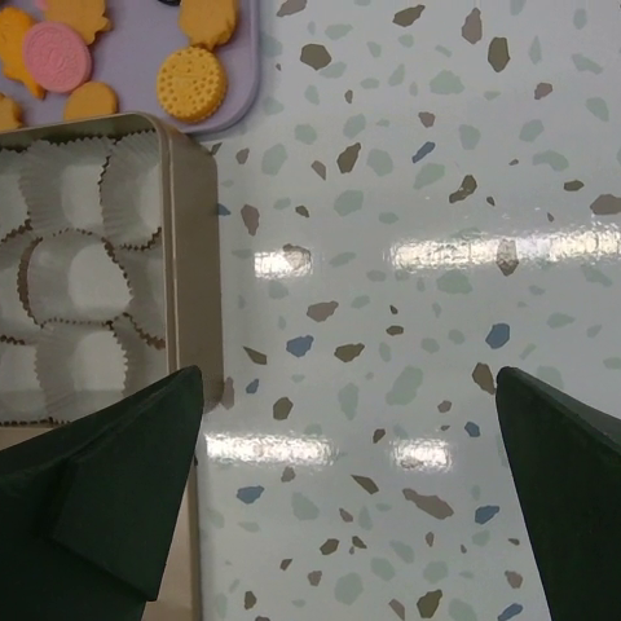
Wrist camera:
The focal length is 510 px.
<question>How far is the fingertip position from the lilac tray at pixel (131, 52)?</question>
<answer>32.0 centimetres</answer>
